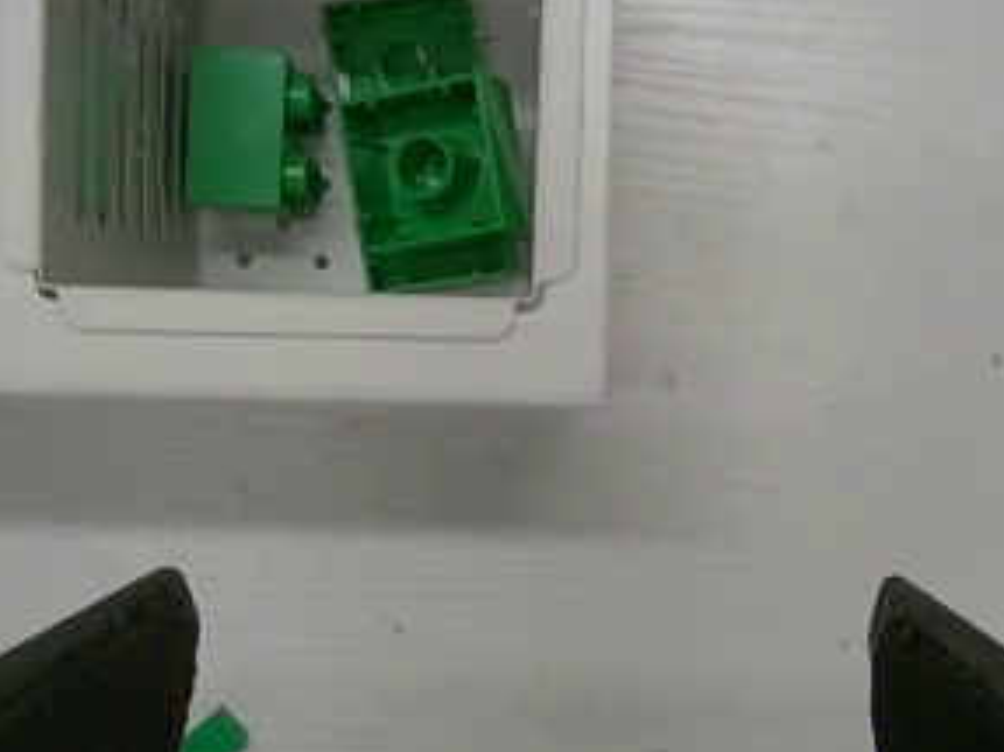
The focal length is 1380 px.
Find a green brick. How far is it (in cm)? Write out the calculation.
Pixel: (253, 106)
Endpoints: (257, 50), (257, 208)
Apparent span = 208 − 50 = 158 px
Physical span ≈ 3.1 cm
Distance = focal length × physical span ÷ apparent span = 1380 × 3.1 ÷ 158 = 27.1 cm
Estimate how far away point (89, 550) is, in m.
0.338
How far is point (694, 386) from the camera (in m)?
0.340
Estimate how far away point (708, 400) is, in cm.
34.1
